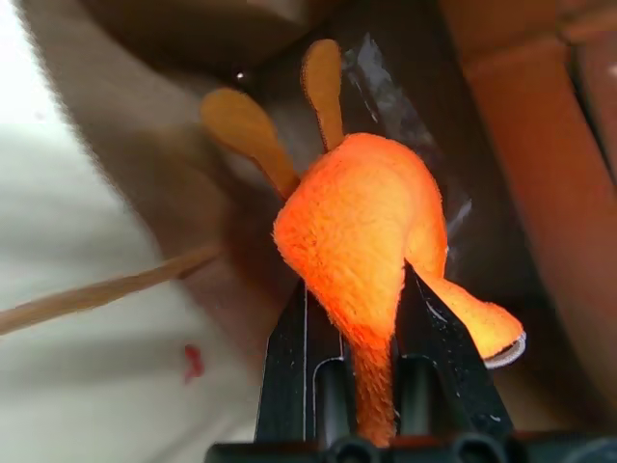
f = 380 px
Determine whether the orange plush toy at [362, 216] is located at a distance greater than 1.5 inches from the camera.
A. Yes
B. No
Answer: A
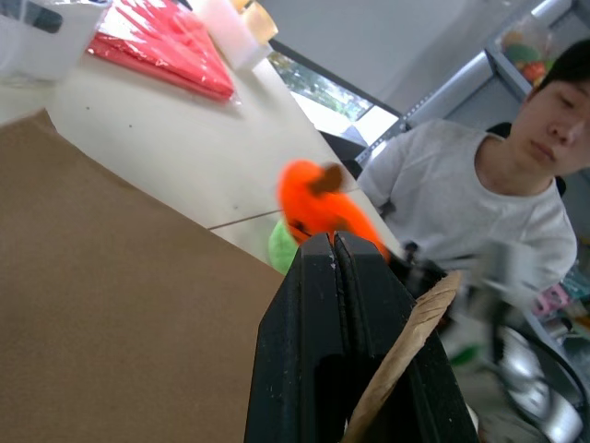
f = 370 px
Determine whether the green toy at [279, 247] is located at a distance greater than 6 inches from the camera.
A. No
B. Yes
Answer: B
